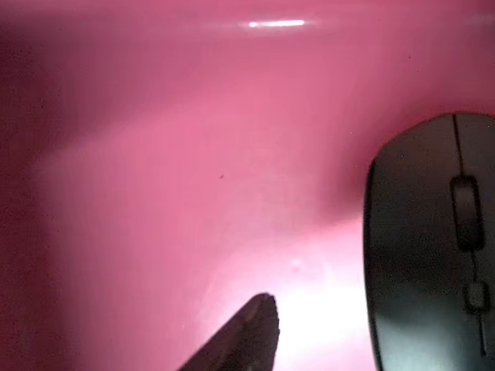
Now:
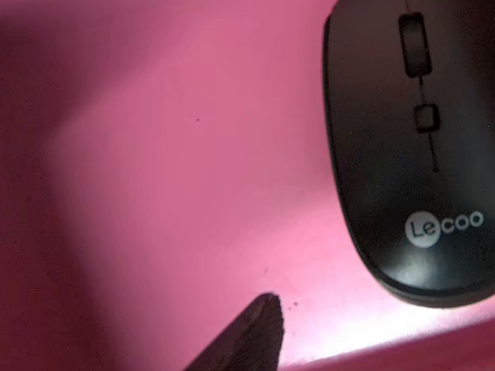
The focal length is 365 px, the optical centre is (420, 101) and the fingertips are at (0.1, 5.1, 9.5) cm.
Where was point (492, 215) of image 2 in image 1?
out of view
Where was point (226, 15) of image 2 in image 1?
[272, 74]
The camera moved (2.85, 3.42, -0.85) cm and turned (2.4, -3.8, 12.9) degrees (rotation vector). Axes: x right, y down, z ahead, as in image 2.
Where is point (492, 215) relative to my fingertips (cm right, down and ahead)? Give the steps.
Same point in image 1: out of view, so can't triangulate
Depth ≈ 9.5 cm
Right of the camera ≈ 1.9 cm
Down from the camera ≈ 2.7 cm
From the fingertips = (right, down, depth) - fingertips = (1.9, 2.7, 9.5) - (0.1, 5.1, 9.5) = (1.8, -2.4, 0.0) cm
If I closed now, would that point be between the fingertips? no
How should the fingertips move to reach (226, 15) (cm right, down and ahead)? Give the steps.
Same point in image 1: (272, 74)
Lens distortion: small
Without the rotation = (272, 74) rotated by (-2.4, 3.8, -12.9) degrees = (299, 120)
Parallax in y = 120 - 15 = 105 px
Pixels from centre = 120 - 101 = 19 px
Depth = (focal length × move down - pixels from centre × move ahead) / parallax = (365 × 3.42 - 19 × (-0.85)) / 105 = (1248.3 - (-16.15)) / 105 = 1264.45 / 105 = 12.0 cm
Right of the camera ≈ -6.4 cm
Down from the camera ≈ -2.7 cm
From the fingertips = (right, down, depth) - fingertips = (-6.4, -2.7, 12.0) - (0.1, 5.1, 9.5) = (-6.5, -7.8, 2.5) cm
If I closed now, would that point be between the fingertips? no
